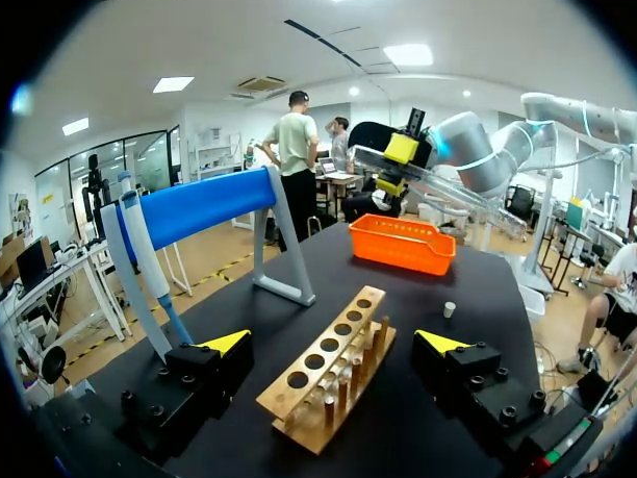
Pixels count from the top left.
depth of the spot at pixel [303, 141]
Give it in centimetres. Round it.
The spot at pixel [303, 141] sits about 168 cm away.

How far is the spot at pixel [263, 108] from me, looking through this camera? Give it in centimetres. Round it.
The depth is 494 cm.

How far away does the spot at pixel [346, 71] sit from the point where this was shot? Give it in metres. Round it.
Its depth is about 3.03 m.

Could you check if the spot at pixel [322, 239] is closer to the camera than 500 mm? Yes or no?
No.

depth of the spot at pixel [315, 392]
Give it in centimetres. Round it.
It's about 24 cm away.

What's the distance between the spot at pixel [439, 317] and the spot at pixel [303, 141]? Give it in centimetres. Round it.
The distance is about 166 cm.

